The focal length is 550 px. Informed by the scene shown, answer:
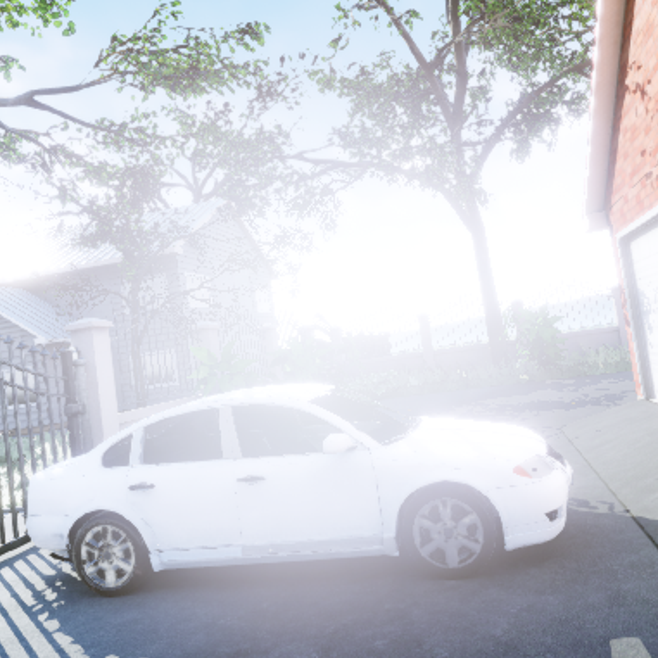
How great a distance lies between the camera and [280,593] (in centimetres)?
416

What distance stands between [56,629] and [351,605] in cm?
217

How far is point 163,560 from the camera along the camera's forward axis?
451 centimetres

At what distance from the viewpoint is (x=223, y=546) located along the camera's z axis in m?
4.37

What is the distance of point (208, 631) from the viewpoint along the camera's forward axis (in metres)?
3.76

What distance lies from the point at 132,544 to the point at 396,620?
2254 millimetres

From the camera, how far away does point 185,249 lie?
22.7 metres

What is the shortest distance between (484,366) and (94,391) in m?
14.4

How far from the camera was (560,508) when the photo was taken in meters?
3.97

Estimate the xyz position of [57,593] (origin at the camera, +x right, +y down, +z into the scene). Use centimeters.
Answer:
(-227, 223, 491)

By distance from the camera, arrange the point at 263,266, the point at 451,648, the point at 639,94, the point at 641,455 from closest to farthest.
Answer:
1. the point at 451,648
2. the point at 641,455
3. the point at 639,94
4. the point at 263,266

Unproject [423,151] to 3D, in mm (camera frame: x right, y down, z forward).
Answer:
(2727, -5043, 15337)

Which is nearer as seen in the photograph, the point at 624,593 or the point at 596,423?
the point at 624,593

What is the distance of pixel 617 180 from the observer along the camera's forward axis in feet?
25.7

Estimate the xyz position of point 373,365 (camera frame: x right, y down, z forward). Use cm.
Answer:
(171, 131, 2020)

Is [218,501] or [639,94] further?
[639,94]

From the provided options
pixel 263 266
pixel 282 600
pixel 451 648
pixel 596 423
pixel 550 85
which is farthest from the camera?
pixel 263 266

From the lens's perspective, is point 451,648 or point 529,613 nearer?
point 451,648

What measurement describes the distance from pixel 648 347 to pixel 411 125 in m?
15.9

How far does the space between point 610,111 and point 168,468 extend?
24.1 feet

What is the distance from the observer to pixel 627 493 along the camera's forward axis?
501cm

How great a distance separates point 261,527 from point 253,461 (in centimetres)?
49

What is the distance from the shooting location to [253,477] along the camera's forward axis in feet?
14.0
